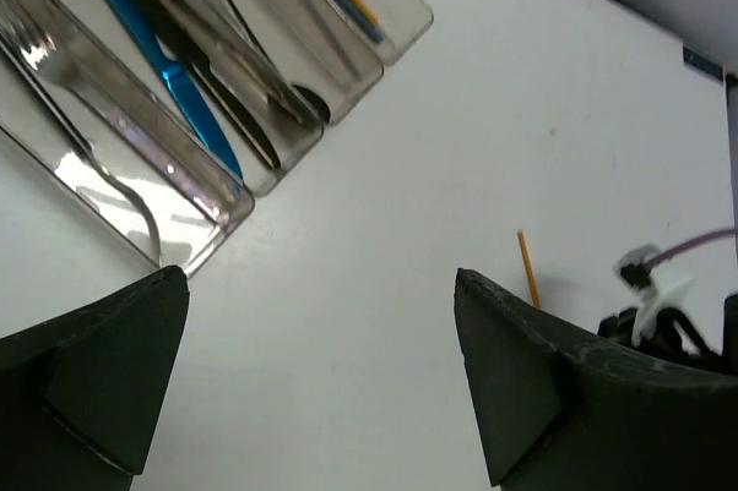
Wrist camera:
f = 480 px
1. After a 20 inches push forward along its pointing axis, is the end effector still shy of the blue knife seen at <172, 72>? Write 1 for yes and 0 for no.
0
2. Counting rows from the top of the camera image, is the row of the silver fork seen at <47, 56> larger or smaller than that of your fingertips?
smaller
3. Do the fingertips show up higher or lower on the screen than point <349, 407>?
higher
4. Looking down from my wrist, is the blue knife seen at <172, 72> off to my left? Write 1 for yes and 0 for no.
1
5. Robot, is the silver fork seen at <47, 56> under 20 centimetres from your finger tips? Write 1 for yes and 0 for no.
0
